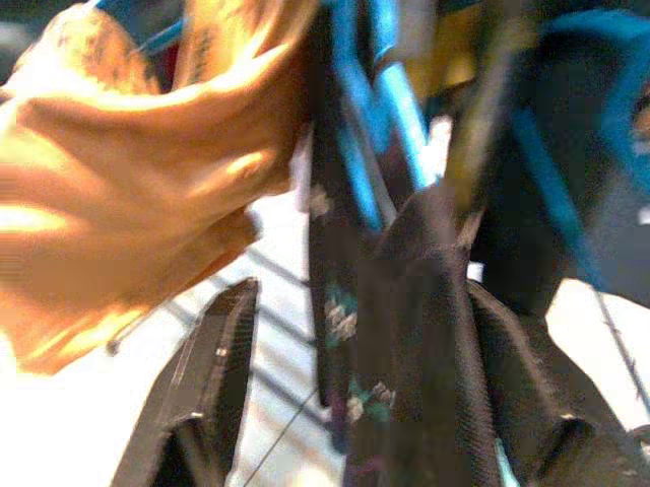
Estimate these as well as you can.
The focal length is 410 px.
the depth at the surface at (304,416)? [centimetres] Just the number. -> 86
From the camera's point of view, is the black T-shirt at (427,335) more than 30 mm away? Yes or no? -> yes
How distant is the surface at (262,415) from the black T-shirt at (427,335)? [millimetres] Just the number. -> 866
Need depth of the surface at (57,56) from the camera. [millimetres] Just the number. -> 188
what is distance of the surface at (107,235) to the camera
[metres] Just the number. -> 0.24
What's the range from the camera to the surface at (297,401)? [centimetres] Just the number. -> 88
